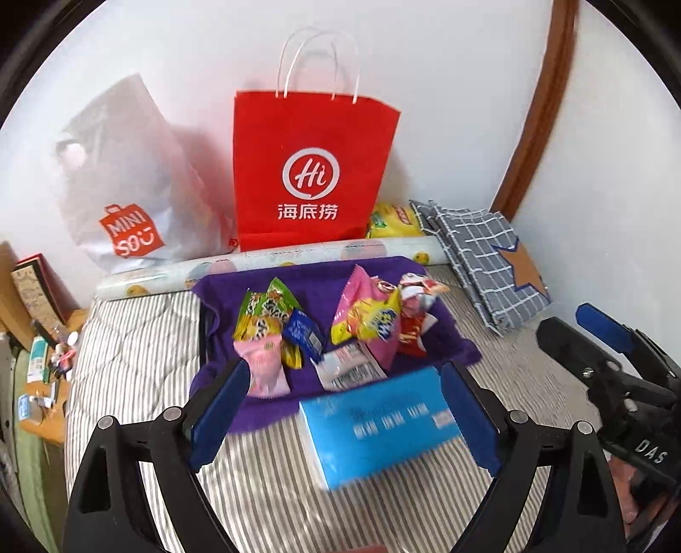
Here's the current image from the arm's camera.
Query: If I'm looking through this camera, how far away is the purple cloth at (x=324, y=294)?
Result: roughly 396 millimeters
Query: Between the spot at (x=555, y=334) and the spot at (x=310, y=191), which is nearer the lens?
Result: the spot at (x=555, y=334)
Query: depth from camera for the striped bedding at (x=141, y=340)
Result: roughly 284 millimeters
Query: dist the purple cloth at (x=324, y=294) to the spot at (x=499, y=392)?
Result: roughly 311 millimeters
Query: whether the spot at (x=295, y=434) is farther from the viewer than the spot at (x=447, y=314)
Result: no
